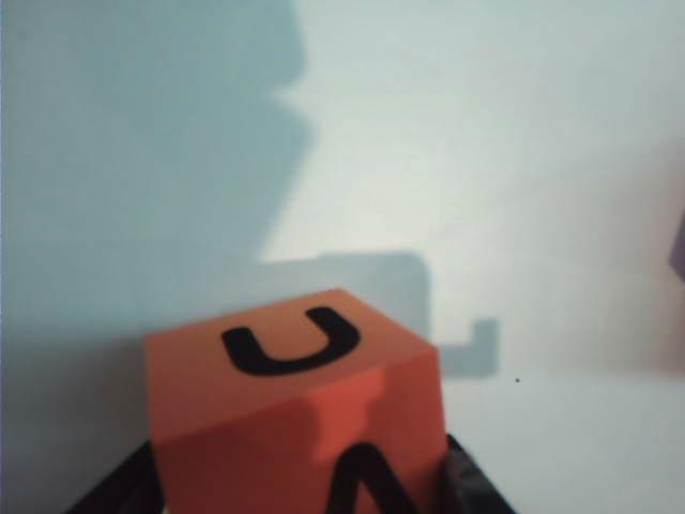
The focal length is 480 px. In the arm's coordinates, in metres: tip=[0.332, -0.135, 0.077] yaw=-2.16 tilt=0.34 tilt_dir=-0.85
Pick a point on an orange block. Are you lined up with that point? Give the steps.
Orange block: pixel (289, 404)
Spot straight below the gripper: (304, 452)
Gap right in the picture ≈ -0.003 m
Gap up in the picture ≈ 0.017 m
Picture right, in the arm's axes = (cos(yaw), sin(yaw)) = (cos(-2.16), sin(-2.16)) = (-0.556, -0.831)
Picture up, in the arm's axes = (-sin(yaw), cos(yaw)) = (0.831, -0.556)
Move = gap right * picture right + gap up * picture up = -0.003 * (-0.556, -0.831) + 0.017 * (0.831, -0.556) = (0.016, -0.007) m
Goal = tip + move = (0.332, -0.135) + (0.016, -0.007) = (0.348, -0.142) m
Distance to move = sqrt(0.016^2 + (-0.007)^2) = 0.017 m
Lined up (within 0.02 m)? 0.017 < 0.02, so yes
